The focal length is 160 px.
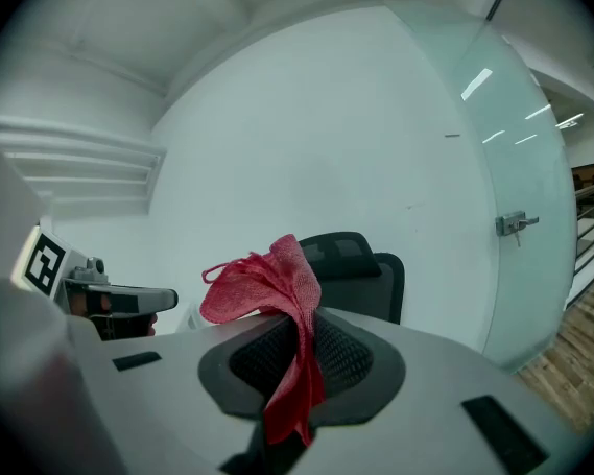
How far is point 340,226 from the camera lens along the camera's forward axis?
2.201 ft

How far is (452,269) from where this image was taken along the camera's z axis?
0.506m

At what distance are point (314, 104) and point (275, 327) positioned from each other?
0.899 metres

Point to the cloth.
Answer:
(271, 301)

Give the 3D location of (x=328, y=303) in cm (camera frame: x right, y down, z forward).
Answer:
(12.5, 27.0, 61.1)

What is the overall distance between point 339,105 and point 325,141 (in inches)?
7.95

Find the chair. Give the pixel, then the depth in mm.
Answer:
[376, 275], 498 mm

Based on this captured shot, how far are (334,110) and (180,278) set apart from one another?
1608mm

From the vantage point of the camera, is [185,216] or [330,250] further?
[185,216]

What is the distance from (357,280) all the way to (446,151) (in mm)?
683

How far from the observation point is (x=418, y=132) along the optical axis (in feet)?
1.610

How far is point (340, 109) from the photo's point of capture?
59.5 cm

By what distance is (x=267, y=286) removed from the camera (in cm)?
11.3

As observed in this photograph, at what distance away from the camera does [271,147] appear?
2.428 ft

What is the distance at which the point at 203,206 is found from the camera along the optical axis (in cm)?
96.2

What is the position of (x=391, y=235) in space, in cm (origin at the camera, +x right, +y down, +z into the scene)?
(40.0, -0.6, 59.8)

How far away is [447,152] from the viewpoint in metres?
0.455

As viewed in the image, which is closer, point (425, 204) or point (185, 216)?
point (425, 204)
